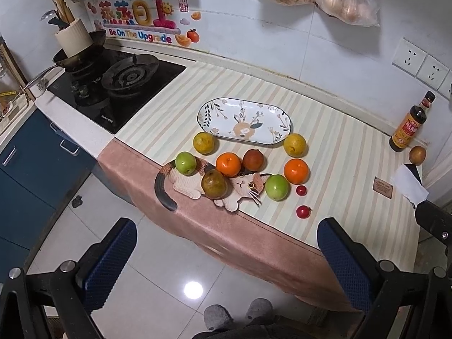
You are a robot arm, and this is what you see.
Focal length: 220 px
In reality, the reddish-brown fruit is 6 cm wide.
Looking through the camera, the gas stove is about 78 cm away.
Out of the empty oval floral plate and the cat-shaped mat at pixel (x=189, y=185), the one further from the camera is the empty oval floral plate.
